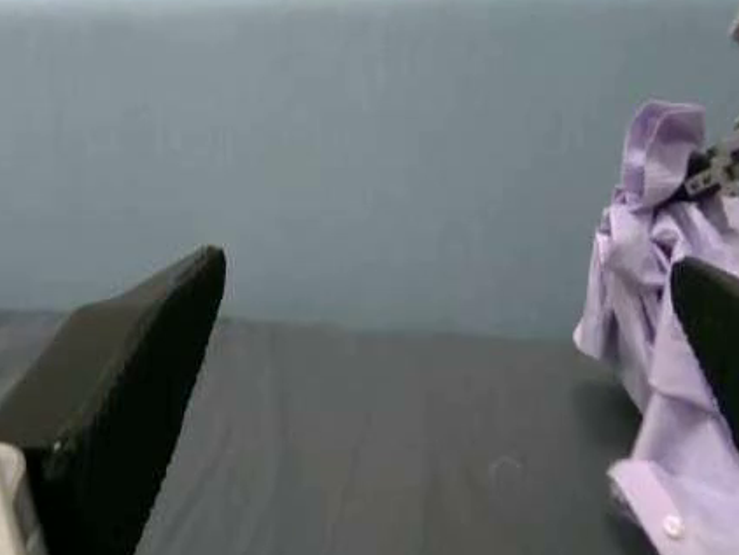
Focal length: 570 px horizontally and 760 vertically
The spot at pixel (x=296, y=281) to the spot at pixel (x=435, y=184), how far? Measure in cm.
approx. 23.1 centimeters
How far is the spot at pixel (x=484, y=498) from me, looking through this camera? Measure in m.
approx. 0.489 meters
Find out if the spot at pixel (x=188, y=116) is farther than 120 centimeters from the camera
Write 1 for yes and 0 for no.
0
